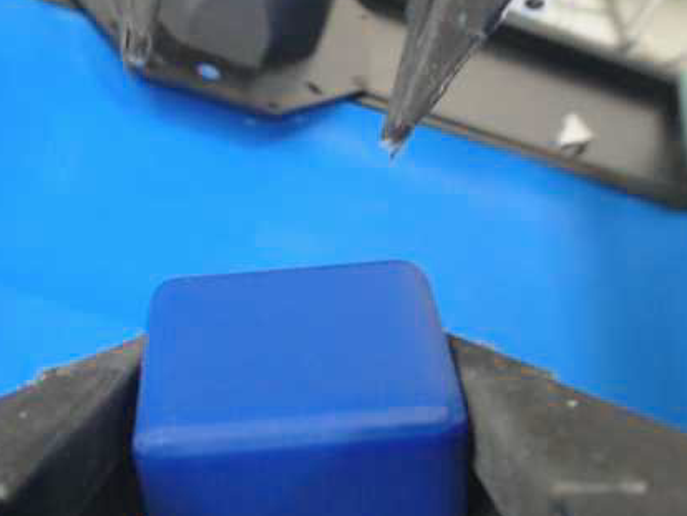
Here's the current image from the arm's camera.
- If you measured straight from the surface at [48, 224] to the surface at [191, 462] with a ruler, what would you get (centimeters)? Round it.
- Around 46 centimetres, point to point.
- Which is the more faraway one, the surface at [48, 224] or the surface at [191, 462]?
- The surface at [48, 224] is the more distant one.
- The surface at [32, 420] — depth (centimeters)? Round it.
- Maybe 11 centimetres.
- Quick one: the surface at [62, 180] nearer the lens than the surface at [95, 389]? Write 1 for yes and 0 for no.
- 0
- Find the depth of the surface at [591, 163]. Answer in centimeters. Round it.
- Approximately 75 centimetres.
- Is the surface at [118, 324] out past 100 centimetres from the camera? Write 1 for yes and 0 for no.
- 0
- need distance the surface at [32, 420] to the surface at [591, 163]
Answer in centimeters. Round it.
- Estimated: 68 centimetres.
